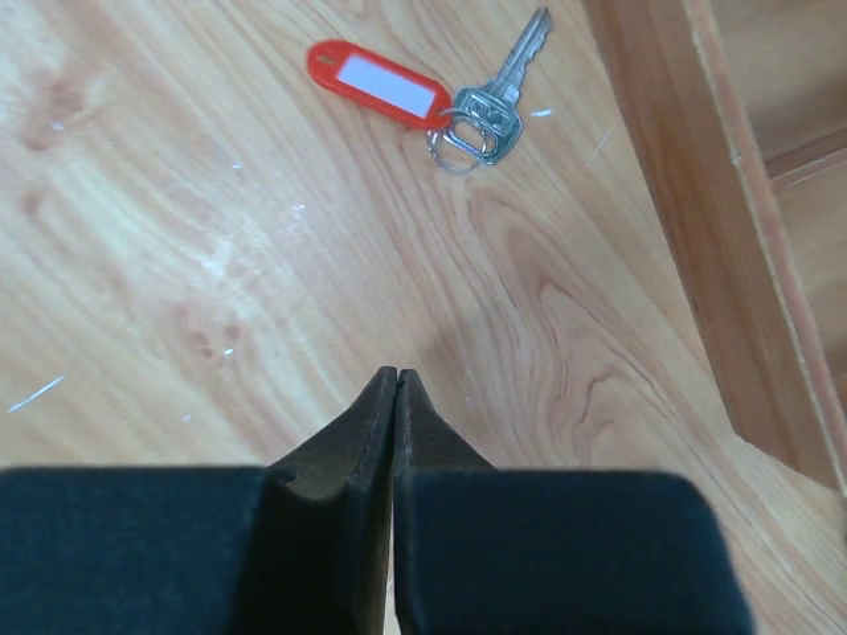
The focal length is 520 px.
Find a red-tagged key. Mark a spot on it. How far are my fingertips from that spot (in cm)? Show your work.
Where the fingertips would meet: at (397, 382), depth: about 14.9 cm
Red-tagged key: at (351, 72), depth: about 16.3 cm
Forward = object depth - fingertip depth = 16.3 - 14.9 = 1.4 cm
Right of the fingertips: about -1.5 cm
Down from the fingertips: about -9.7 cm
Total distance = sqrt(forward^2 + right^2 + down^2) = sqrt(1.4^2 + (-1.5)^2 + (-9.7)^2) = 9.9 cm
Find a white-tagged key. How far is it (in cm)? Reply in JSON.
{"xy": [486, 109], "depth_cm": 17.1}
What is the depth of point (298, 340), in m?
0.180
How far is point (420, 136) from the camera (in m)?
0.172
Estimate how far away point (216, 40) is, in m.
0.166
